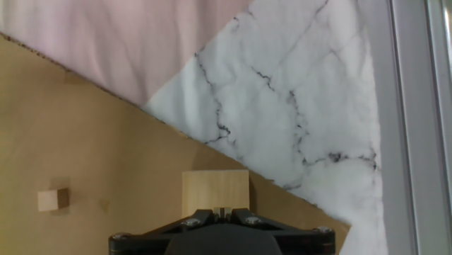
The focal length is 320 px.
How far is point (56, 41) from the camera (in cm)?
36.1
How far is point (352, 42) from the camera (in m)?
0.357
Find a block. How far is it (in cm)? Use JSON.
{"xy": [215, 188], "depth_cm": 28.0}
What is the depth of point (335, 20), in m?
0.359
